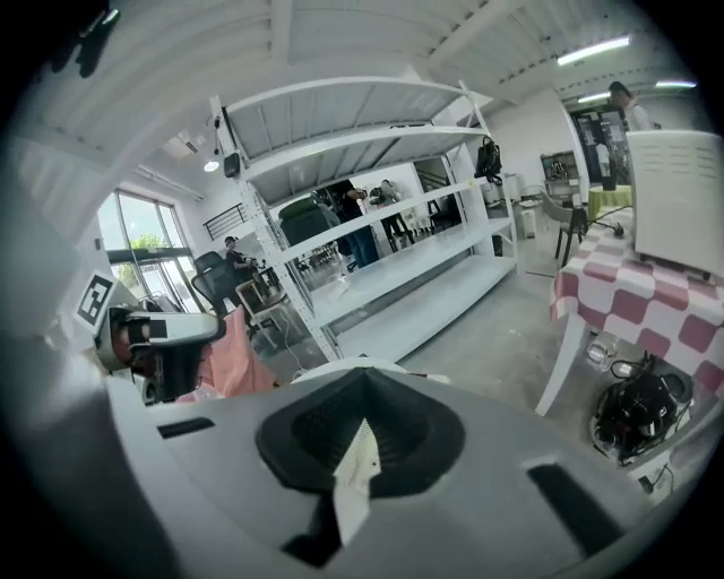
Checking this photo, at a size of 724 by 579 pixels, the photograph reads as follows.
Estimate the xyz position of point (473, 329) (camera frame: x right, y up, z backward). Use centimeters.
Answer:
(85.8, -34.9, -117.6)

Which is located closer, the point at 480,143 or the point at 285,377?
the point at 285,377

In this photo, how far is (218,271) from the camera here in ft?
4.79

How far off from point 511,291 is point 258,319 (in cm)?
241.3

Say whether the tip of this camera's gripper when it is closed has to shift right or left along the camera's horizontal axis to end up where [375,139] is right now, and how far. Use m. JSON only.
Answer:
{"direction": "right", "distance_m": 0.070}

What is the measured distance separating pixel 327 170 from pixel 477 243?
1.86 metres

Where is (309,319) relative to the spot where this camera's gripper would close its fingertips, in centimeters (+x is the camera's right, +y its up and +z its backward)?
(-26.7, -12.1, -72.4)

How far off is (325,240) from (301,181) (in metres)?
0.63

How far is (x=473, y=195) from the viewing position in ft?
5.18

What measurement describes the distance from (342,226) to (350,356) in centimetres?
92.2

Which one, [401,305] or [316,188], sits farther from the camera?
[401,305]

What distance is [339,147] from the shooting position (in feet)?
2.41

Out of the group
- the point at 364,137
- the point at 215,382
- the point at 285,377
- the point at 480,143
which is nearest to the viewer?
the point at 364,137

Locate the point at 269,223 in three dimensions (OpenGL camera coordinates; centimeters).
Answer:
(-72.3, 47.7, -117.6)

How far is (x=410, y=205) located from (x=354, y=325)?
3.758 ft

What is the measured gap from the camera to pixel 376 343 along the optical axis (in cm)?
125.4

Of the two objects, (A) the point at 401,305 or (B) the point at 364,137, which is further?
(A) the point at 401,305

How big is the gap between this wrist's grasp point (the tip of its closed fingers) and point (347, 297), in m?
0.86

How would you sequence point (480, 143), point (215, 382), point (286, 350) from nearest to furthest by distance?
point (215, 382) → point (286, 350) → point (480, 143)

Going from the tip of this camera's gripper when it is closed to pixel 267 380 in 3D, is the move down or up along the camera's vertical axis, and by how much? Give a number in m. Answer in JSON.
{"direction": "down", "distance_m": 0.595}

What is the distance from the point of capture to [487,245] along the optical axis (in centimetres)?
179.2

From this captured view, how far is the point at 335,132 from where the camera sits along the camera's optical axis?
3.964 ft

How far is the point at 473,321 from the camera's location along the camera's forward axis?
4.089 ft

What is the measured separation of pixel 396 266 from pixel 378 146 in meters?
0.85

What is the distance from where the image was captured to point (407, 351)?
1.09m

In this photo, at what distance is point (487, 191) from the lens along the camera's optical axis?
3.96 meters

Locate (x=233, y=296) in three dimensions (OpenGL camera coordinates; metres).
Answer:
(-1.420, -0.129, -1.599)
